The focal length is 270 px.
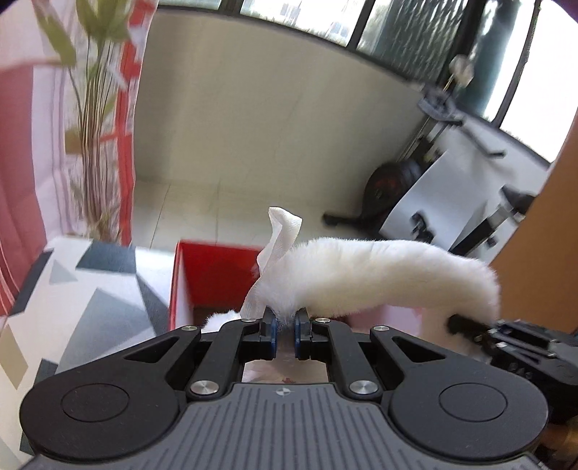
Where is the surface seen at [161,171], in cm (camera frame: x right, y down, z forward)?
(-73.0, -43.3, 145.8)

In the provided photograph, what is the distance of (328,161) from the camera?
1.62 m

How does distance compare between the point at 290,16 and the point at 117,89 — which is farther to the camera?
the point at 290,16

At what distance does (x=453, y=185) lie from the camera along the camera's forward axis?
3.641 feet

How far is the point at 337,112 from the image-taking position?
55.68 inches

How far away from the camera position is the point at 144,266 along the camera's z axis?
0.40 metres

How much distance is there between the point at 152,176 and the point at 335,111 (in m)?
1.15

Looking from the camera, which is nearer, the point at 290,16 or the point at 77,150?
the point at 77,150

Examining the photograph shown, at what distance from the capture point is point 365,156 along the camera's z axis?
5.349 feet

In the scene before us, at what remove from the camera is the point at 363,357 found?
73 millimetres

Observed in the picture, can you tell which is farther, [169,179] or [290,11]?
[169,179]

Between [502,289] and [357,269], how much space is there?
2.096 feet

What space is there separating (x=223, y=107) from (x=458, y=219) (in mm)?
1329

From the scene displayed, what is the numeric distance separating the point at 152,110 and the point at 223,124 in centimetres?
41.2

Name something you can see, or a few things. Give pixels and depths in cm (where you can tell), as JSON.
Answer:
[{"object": "open red box", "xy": [213, 275], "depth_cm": 32.5}, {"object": "long white furry scarf", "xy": [379, 275], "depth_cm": 15.5}, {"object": "white fabric label", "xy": [278, 250]}]

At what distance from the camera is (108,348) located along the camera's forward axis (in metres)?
0.27

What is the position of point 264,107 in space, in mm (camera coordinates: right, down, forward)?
(-102, -739, 1339)

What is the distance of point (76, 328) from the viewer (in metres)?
0.27
